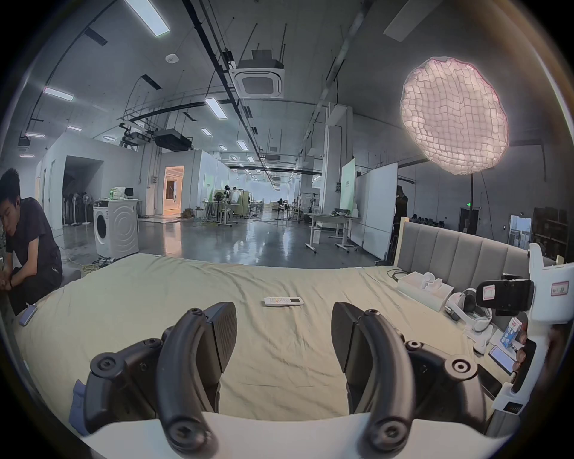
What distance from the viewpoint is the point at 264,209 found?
697.6cm

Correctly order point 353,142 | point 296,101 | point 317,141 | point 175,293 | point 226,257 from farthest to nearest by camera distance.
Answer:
point 317,141 → point 353,142 → point 296,101 → point 226,257 → point 175,293

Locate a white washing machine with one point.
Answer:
(117,226)

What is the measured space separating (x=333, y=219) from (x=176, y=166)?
6.822 meters

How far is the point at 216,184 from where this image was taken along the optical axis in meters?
6.942

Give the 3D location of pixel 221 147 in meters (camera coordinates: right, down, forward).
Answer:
(-3.048, -3.869, 6.989)

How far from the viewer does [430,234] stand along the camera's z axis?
0.813 metres

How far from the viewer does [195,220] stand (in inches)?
233.21

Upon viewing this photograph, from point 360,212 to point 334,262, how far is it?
1861mm

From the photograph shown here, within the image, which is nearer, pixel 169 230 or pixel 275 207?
pixel 169 230

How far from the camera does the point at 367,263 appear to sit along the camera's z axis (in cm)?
272.4

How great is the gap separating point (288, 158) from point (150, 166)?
621.9cm

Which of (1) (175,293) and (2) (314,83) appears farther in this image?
(2) (314,83)

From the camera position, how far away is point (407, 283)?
700mm

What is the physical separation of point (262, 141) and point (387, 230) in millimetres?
6707

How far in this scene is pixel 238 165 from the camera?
6957 millimetres

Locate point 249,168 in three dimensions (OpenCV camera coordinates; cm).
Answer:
(-164.1, -268.4, 693.0)

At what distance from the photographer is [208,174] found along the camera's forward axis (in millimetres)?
6680
